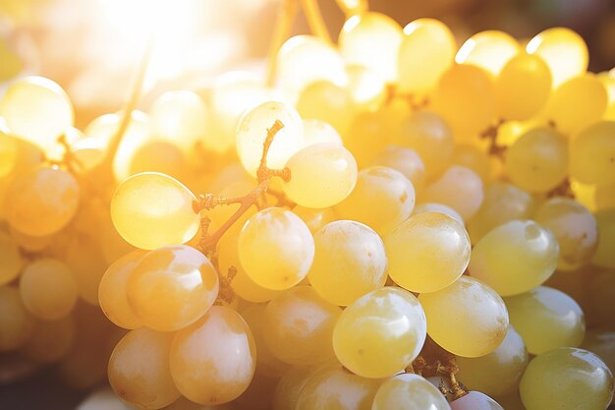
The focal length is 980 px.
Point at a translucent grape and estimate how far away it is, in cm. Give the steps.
Position in the image: (380, 332)
Edges: (342, 363), (419, 303)
Span in pixels = √((419 - 342)² + (363 - 303)²) = 98 px
Real span ≈ 2.1 cm
Distance from the camera = focal length · real span / span in pixels = 980 · 2.1 / 98 = 21.0 cm
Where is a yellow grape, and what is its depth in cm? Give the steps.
Position in the image: (213, 357)
Edges: (196, 401), (232, 309)
Span in pixels = √((232 - 196)² + (401 - 309)²) = 99 px
Real span ≈ 2.1 cm
Distance from the camera = focal length · real span / span in pixels = 980 · 2.1 / 99 = 20.8 cm
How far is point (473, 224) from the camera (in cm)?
27.5
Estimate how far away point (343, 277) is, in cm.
21.6
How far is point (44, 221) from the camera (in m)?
0.256
